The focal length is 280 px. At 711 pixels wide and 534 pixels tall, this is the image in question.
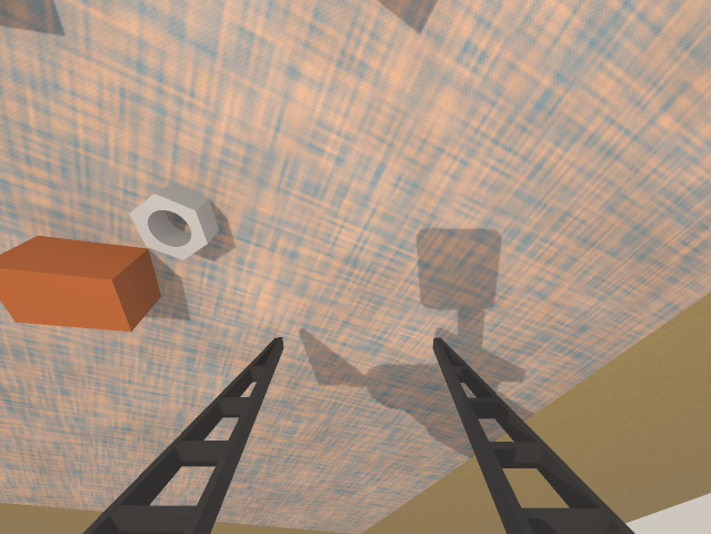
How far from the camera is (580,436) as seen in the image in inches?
71.84

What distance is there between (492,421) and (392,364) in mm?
120

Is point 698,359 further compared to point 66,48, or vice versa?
point 698,359

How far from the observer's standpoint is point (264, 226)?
129mm

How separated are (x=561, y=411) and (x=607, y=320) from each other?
198.1 cm

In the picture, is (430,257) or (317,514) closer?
(430,257)

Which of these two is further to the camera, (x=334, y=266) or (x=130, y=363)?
(x=130, y=363)

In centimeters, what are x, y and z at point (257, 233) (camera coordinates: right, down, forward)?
(-4.6, -1.6, 13.0)

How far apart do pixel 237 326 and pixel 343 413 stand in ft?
0.376

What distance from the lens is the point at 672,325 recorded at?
126.2 centimetres

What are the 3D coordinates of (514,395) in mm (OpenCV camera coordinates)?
(123, 99, 214)

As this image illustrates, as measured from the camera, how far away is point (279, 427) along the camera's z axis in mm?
227

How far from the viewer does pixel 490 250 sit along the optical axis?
141mm

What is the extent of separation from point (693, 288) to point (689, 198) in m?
0.067

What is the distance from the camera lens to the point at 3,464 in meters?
0.242

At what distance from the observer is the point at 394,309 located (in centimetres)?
16.0

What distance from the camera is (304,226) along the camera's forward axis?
0.424 ft
